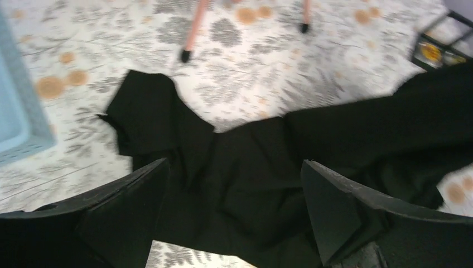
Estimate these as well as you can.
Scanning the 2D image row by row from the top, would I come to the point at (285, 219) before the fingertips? No.
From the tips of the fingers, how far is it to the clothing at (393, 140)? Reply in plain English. Distance is 0.246m.
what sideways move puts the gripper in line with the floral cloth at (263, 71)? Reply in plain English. Roughly 0.049m to the right for the floral cloth.
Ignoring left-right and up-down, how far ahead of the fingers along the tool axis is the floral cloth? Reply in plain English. Roughly 0.295m.
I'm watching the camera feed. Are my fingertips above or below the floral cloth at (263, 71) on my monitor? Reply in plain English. The fingertips appear below the floral cloth at (263, 71) in the shot.
